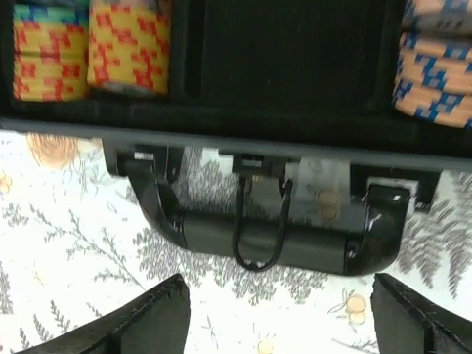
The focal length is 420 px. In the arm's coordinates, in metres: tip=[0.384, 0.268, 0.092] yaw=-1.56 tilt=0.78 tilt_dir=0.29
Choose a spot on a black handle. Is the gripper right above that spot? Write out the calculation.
Black handle: pixel (334, 251)
Spot straight below the gripper: (315, 252)
Error right in the image ≈ 0.009 m
Error up in the image ≈ 0.000 m
Image right, in the arm's axes = (cos(yaw), sin(yaw)) = (cos(-1.56), sin(-1.56)) = (0.011, -1.000)
Image up, in the arm's axes = (-sin(yaw), cos(yaw)) = (1.000, 0.011)
Move = error right * image right + error up * image up = 0.009 * (0.011, -1.000) + 0.000 * (1.000, 0.011) = (0.000, -0.009) m
Target = tip + move = (0.384, 0.268) + (0.000, -0.009) = (0.384, 0.259) m
Length of the move = sqrt(0.000^2 + (-0.009)^2) = 0.009 m
Lined up (within 0.02 m)? 0.009 < 0.02, so yes
